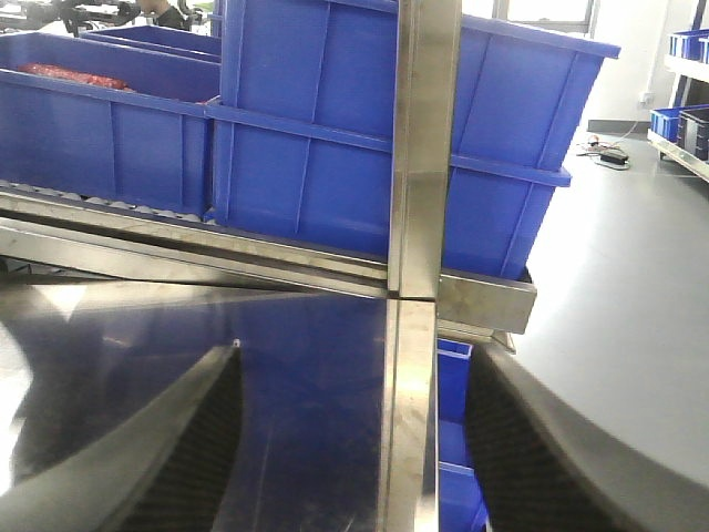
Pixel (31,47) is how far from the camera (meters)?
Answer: 1.06 m, roughly.
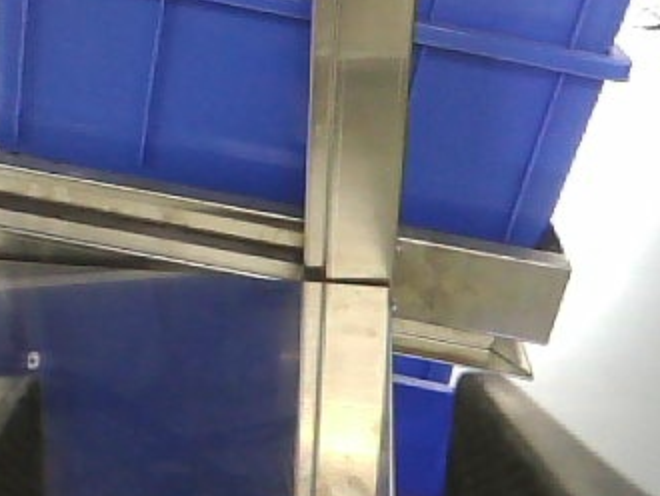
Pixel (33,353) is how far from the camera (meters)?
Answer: 0.60 m, roughly.
